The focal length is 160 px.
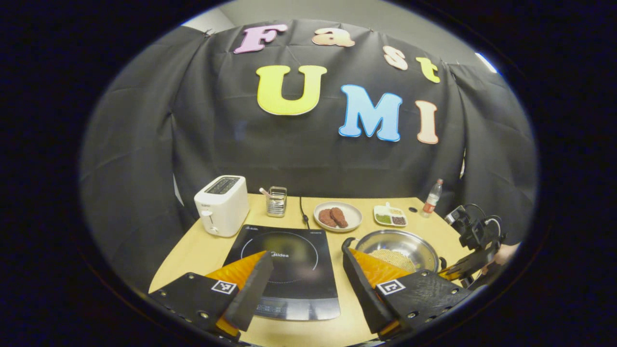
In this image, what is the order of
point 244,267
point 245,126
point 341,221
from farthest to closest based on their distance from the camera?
point 245,126 → point 341,221 → point 244,267

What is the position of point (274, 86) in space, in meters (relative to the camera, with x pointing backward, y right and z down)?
(-0.615, -0.161, -0.512)

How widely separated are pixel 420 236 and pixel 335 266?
0.429m

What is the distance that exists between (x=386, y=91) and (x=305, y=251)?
3.124 feet

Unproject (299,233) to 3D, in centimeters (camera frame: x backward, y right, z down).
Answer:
(-48.9, -2.8, 21.4)

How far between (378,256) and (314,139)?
2.114 feet

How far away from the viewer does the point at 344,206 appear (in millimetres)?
728

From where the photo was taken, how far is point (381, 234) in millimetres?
469

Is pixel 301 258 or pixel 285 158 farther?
pixel 285 158

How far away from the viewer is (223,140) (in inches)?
27.74

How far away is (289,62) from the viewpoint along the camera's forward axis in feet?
1.873

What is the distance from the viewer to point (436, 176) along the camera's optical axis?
2.888 feet

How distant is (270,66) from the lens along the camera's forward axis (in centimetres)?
56.8

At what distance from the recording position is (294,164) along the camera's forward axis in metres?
0.788

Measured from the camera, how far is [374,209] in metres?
0.710

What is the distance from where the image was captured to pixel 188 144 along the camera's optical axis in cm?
68.4

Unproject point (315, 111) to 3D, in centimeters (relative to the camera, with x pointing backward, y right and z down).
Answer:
(-68.8, 3.9, -37.3)

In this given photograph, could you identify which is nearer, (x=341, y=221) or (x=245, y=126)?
(x=341, y=221)

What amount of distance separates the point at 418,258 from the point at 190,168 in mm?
1216

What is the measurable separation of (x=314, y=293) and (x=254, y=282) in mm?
285

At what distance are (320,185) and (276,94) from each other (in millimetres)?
595

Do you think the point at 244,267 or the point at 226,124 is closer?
the point at 244,267

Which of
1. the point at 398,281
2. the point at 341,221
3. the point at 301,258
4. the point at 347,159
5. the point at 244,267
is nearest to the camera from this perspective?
the point at 398,281
